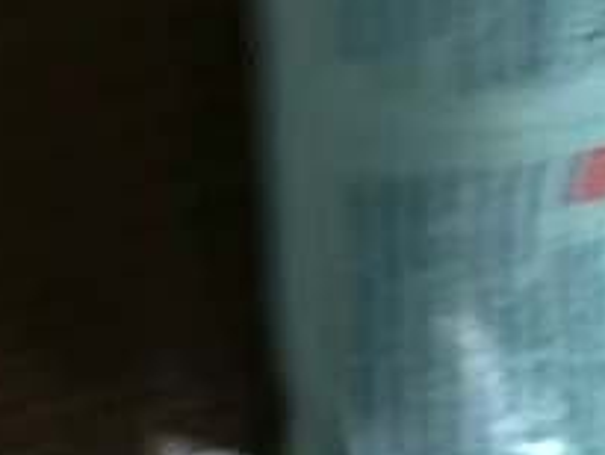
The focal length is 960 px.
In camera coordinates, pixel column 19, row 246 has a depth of 9.5 cm.
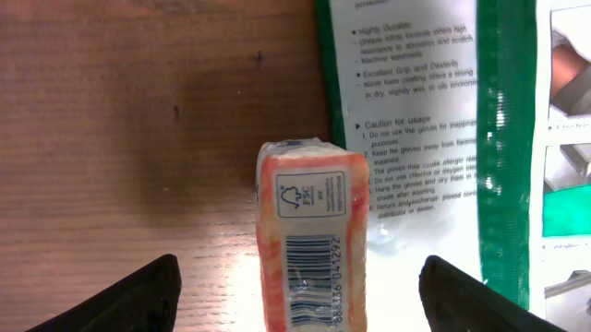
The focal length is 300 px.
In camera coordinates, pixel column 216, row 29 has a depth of 11.4 cm.
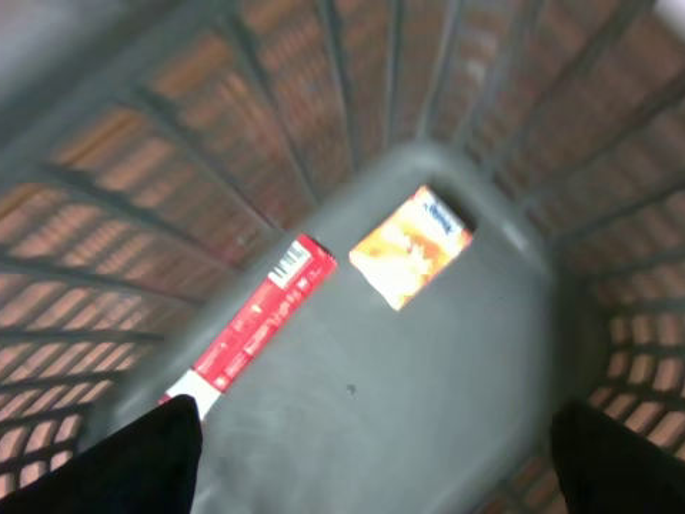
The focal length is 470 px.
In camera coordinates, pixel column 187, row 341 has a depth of 34.1 cm.
